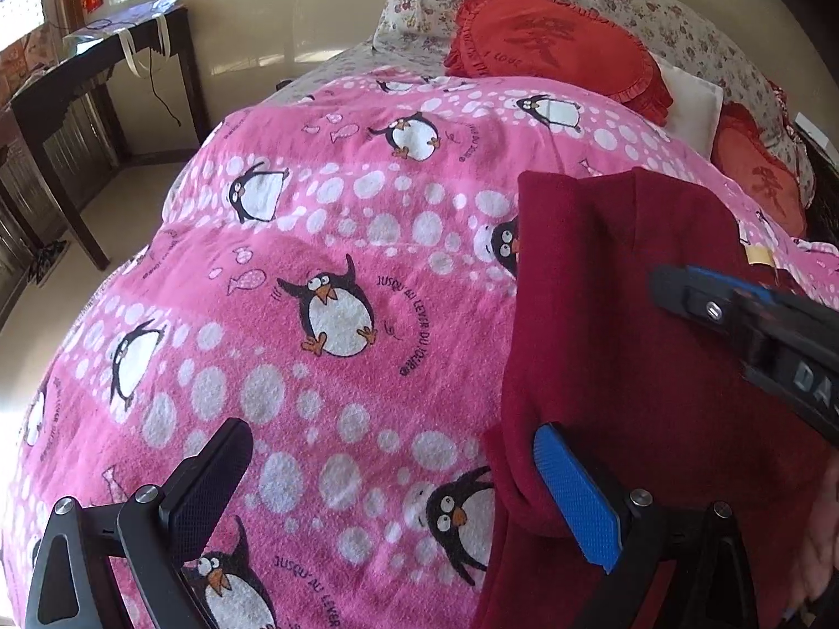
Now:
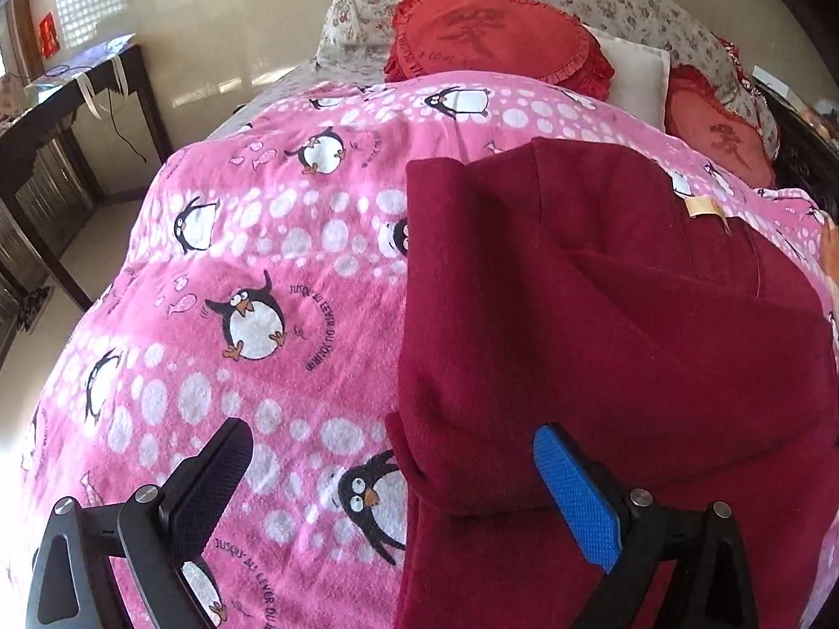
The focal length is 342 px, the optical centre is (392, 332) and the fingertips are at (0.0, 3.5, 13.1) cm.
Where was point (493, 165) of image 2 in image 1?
[601, 187]
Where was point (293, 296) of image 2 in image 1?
[382, 288]
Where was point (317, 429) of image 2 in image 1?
[409, 441]
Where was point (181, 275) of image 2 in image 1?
[242, 246]
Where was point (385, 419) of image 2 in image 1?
[481, 434]
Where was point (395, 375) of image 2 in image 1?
[492, 388]
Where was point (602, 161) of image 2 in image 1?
[691, 201]
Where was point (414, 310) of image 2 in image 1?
[526, 323]
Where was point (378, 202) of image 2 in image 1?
[478, 202]
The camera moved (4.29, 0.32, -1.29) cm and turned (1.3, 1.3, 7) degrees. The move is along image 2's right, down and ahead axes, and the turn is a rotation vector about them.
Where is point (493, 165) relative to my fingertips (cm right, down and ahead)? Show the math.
Match in image 1: (601, 187)
Lens distortion: too large to triangulate
Depth by eye: about 16.6 cm
Right of the camera: about 5.6 cm
Down from the camera: about -9.2 cm
Offset = (right, down, depth) - fingertips = (5.6, -9.2, 16.6) - (0.0, 3.5, 13.1) = (5.6, -12.7, 3.5) cm
Between the fingers? no
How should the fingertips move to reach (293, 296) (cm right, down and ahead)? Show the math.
Match in image 1: (382, 288)
Lens distortion: small
Corrected for the turn = (382, 288) rotated by (-1.3, -1.3, -7) degrees = (369, 298)
Parallax in x = 369 - 293 = 76 px
Pixels from centre = 369 - 392 = -23 px
Depth = (focal length * move right - pixels from centre * move ahead) / parallax = (342 * 4.29 - (-23) * (-1.29)) / 76 = (1467.18 - 29.67) / 76 = 1437.51 / 76 = 18.9 cm
Right of the camera: about -5.7 cm
Down from the camera: about -2.1 cm
Offset = (right, down, depth) - fingertips = (-5.7, -2.1, 18.9) - (0.0, 3.5, 13.1) = (-5.7, -5.6, 5.8) cm
Between the fingers? no
